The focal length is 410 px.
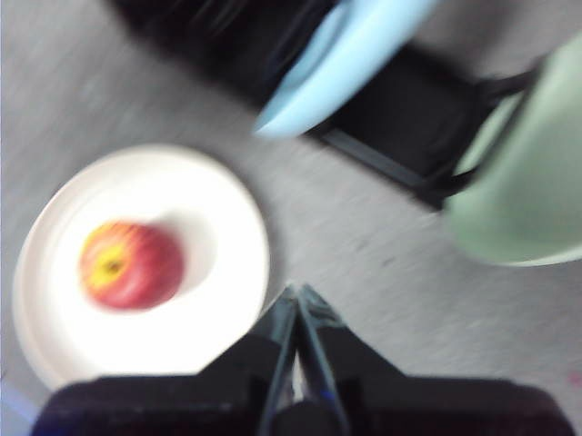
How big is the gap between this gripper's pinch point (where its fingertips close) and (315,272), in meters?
0.20

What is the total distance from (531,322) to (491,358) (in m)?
0.04

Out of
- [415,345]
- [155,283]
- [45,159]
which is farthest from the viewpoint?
[45,159]

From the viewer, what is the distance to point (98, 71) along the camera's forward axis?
1.291ft

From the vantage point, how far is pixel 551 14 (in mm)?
369

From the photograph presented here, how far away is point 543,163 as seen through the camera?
0.27 meters

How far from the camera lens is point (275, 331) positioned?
98mm

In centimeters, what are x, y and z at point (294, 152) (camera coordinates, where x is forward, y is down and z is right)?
(36.1, -5.7, -0.4)

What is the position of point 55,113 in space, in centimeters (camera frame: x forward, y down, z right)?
(38.8, -9.8, -22.8)

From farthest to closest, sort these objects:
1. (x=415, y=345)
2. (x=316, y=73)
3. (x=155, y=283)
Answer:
(x=415, y=345) → (x=155, y=283) → (x=316, y=73)

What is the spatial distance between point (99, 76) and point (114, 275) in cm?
21.5

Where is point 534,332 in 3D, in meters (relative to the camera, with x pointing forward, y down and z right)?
(0.313, 0.088, 0.179)

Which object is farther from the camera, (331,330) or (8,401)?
(8,401)

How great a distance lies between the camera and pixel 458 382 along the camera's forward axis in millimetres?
58

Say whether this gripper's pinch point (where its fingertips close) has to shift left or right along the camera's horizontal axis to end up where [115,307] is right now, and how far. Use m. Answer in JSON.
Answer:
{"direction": "left", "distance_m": 0.127}

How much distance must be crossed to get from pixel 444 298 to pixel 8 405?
0.36 meters

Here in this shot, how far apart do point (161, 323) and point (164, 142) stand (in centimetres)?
16.0

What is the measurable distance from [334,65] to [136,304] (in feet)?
0.68

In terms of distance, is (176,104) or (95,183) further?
(176,104)

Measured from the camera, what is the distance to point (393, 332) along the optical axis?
0.32 metres

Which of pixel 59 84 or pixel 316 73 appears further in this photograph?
pixel 59 84

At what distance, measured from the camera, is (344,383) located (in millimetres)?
71

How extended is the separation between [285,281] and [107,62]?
0.889 ft

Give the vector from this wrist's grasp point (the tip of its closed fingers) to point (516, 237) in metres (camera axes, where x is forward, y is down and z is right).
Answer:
(0.110, -0.014, 0.129)

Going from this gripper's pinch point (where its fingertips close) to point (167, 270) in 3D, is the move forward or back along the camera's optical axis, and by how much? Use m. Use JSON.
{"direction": "forward", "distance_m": 0.161}

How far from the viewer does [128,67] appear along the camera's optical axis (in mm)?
392

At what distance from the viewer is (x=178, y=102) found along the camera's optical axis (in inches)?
14.98
